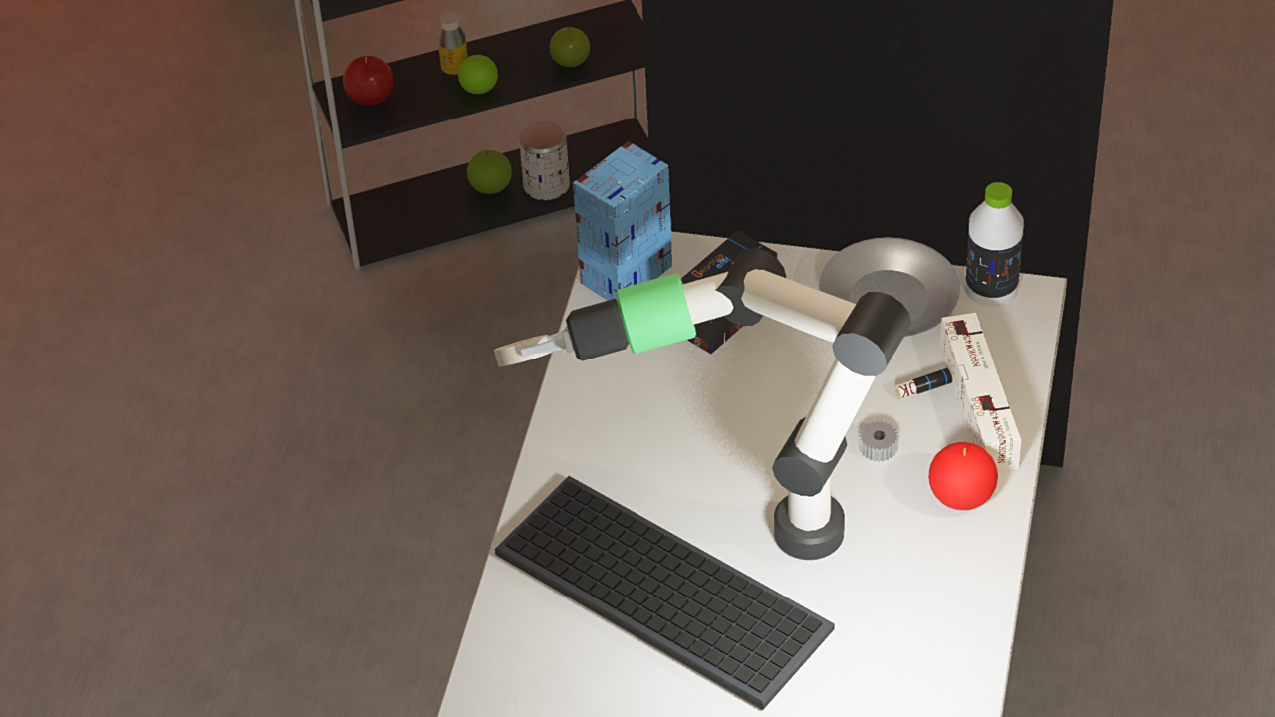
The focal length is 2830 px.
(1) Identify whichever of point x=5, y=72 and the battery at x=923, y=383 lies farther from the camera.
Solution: Point x=5, y=72
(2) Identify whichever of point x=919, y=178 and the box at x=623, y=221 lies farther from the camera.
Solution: Point x=919, y=178
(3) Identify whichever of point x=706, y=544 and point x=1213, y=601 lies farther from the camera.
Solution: Point x=1213, y=601
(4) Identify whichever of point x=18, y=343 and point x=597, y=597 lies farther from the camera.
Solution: Point x=18, y=343
